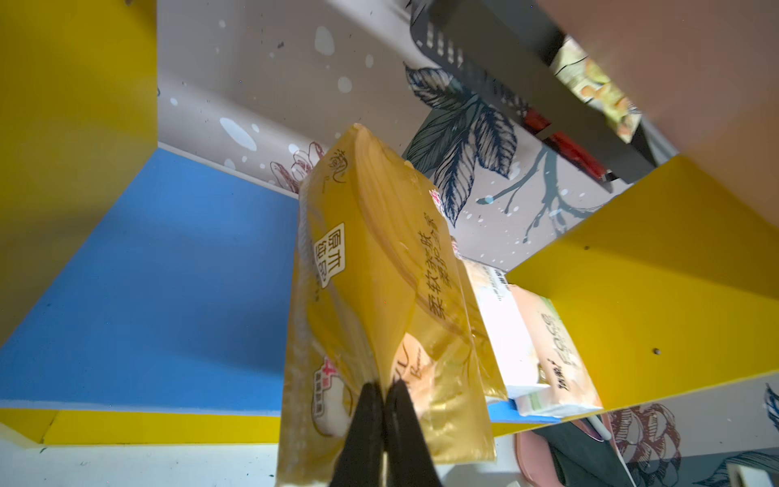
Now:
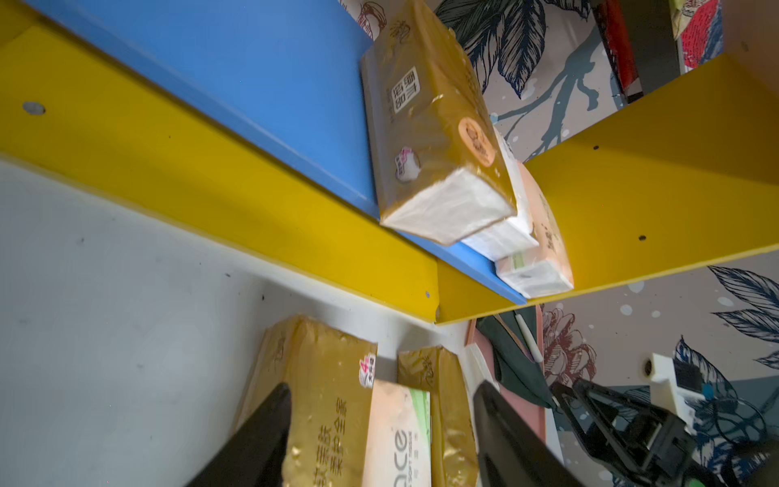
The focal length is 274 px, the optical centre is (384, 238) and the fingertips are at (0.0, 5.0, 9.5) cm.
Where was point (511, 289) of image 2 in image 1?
[538, 417]
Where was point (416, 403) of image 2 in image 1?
out of view
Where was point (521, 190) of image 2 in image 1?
[520, 330]
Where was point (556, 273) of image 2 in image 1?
[576, 405]
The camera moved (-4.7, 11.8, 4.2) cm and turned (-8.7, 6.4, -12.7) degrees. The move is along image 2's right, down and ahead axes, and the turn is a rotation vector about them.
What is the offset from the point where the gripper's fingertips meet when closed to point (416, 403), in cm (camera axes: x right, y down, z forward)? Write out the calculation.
Same point in image 1: out of view, so can't triangulate
Estimated depth ≈ 27.1 cm
Right of the camera ≈ 3.1 cm
Down from the camera ≈ 15.3 cm
Offset = (right, down, depth) − fingertips = (3.1, 15.3, 27.1) − (0.0, 5.0, 9.5) = (3.1, 10.3, 17.6) cm
Between the fingers? no
